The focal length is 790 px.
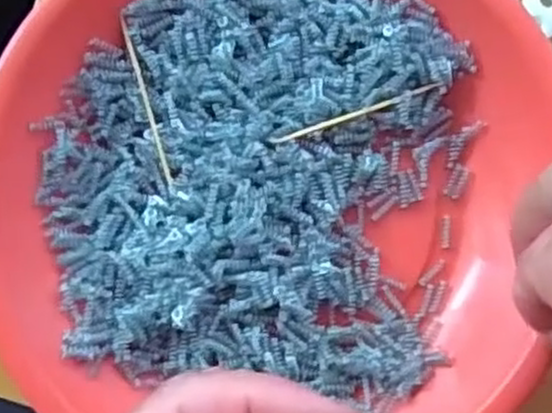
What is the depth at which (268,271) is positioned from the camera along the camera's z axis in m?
0.262

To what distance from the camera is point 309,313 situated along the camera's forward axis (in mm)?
261

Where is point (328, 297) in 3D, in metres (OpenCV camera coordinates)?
(0.018, 0.030, 0.263)

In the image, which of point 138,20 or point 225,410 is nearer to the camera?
point 225,410

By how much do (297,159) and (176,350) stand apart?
76mm

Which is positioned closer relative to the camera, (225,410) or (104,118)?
(225,410)

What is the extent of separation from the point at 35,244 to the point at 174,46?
80mm

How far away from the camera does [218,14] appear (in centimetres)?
26.6

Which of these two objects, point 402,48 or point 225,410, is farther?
point 402,48

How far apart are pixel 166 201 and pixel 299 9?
0.079 m

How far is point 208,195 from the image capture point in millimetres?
263

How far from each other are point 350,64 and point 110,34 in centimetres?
8.2

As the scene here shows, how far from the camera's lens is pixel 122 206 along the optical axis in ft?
0.884

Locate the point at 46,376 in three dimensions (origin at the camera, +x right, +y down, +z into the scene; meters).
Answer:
(-0.072, 0.054, 0.253)

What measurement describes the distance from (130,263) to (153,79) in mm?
62

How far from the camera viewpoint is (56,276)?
26.3cm

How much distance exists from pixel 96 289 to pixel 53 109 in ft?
0.203

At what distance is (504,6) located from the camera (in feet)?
0.810

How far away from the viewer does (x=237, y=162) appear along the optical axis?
10.31 inches

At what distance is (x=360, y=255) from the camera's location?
26.7 centimetres

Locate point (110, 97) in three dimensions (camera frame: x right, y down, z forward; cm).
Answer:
(-5.6, -3.7, 26.9)
